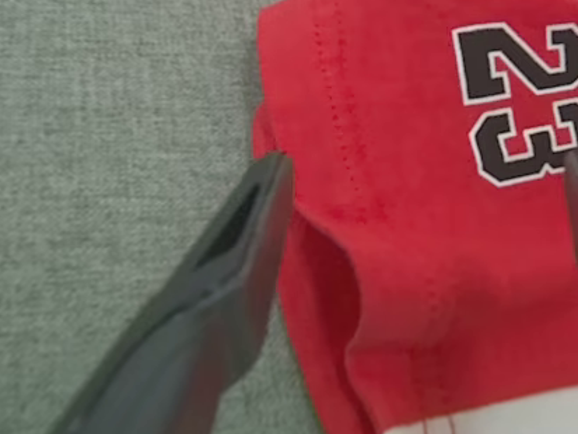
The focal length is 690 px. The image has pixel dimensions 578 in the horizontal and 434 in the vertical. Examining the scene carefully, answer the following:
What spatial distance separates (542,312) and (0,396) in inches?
3.59

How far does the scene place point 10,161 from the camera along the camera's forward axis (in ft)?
0.434

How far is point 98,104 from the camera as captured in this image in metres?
0.141

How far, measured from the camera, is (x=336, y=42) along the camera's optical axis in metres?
0.139

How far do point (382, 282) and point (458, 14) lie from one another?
0.061 meters

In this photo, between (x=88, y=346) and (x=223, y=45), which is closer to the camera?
(x=88, y=346)

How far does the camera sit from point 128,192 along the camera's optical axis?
5.26 inches

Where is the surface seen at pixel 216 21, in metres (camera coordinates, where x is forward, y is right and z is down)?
(0.160, -0.017, -0.045)

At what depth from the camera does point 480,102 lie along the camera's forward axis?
13.8 centimetres

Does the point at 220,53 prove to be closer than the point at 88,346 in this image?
No

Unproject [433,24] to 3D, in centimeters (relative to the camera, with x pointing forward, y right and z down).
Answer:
(13.9, 3.0, -4.0)

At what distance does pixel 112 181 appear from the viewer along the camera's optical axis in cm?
13.4

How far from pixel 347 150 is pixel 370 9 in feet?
0.102

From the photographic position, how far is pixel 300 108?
0.138 metres

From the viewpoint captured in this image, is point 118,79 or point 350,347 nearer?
point 350,347

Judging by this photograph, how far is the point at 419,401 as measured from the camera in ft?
0.405

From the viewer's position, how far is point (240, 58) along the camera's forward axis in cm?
15.5

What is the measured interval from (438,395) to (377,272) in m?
0.025

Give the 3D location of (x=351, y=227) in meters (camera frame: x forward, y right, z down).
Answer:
(0.127, 0.011, 0.002)

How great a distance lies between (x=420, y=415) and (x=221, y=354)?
0.171ft

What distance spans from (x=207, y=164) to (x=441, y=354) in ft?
0.189
